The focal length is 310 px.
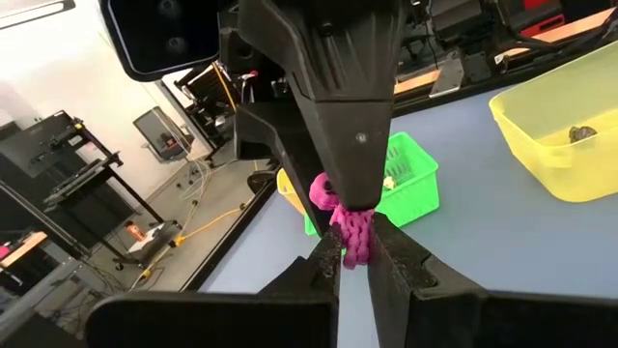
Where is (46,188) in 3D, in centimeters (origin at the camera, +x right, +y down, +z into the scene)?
(-242.2, 11.2, 283.2)

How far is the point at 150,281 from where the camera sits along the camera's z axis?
8.381 ft

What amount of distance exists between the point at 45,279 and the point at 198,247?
1.18m

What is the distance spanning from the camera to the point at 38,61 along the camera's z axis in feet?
10.58

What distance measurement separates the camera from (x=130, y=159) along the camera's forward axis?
3777mm

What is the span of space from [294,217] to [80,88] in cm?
405.2

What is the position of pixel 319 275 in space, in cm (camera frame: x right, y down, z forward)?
(0.2, 2.0, 6.5)

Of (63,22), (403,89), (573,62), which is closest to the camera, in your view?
(573,62)

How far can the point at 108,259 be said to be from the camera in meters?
3.06

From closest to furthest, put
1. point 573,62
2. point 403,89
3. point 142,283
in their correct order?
point 573,62 → point 403,89 → point 142,283

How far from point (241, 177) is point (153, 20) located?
326.2 cm

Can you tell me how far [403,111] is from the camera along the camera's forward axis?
0.56 meters

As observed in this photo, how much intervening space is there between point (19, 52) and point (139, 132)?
1295 millimetres

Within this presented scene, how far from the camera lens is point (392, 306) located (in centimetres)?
6.7

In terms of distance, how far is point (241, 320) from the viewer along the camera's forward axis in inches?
1.39

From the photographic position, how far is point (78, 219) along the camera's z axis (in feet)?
10.08

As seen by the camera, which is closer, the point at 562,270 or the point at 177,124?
the point at 562,270

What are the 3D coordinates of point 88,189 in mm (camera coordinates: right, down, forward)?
(-2141, 127, 2973)

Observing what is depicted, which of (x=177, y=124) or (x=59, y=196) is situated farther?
(x=177, y=124)

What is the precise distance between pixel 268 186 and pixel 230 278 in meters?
0.21

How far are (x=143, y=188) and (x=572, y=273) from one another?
4293 millimetres

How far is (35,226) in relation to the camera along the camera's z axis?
2.75 metres

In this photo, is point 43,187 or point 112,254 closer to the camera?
point 43,187
